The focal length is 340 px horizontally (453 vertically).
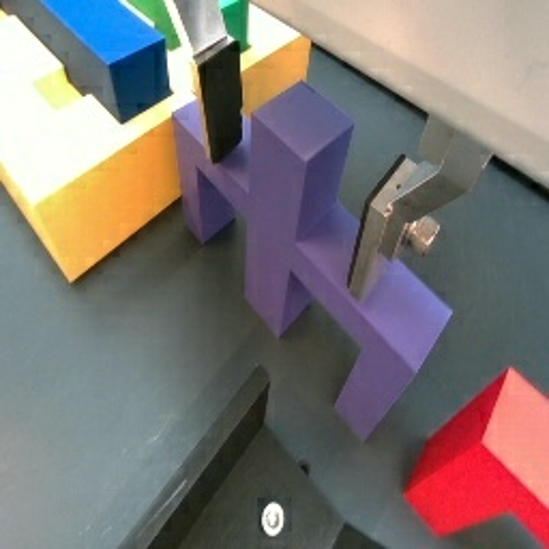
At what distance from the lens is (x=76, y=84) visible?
218 mm

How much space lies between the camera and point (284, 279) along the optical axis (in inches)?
6.57

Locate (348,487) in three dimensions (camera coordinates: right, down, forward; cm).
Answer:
(4.0, 8.0, 16.6)

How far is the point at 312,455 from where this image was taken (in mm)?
172

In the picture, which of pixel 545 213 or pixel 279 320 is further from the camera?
pixel 545 213

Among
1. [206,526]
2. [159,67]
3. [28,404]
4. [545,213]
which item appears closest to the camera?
[206,526]

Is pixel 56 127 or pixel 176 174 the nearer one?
pixel 56 127

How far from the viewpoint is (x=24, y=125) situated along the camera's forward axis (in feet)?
0.613

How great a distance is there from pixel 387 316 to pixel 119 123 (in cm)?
16.8

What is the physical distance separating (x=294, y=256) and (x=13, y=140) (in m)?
0.161

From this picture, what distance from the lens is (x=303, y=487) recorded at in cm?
15.7

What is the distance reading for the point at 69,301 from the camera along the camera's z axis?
20.0 cm

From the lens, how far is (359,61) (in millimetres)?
72

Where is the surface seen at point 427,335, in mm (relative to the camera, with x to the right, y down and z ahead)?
(62, 18, 130)

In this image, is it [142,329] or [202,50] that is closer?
[202,50]

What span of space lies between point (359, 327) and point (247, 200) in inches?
2.69

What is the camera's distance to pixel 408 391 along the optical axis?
19.2 cm

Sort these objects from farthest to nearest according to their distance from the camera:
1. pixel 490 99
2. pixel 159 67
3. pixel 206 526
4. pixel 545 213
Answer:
pixel 545 213, pixel 159 67, pixel 206 526, pixel 490 99

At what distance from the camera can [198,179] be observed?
194mm

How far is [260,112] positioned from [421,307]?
8.8cm

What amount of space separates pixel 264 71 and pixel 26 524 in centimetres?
24.8

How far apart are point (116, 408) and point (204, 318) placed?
6.0 centimetres

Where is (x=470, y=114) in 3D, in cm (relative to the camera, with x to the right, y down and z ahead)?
(3.7, -2.2, 6.1)
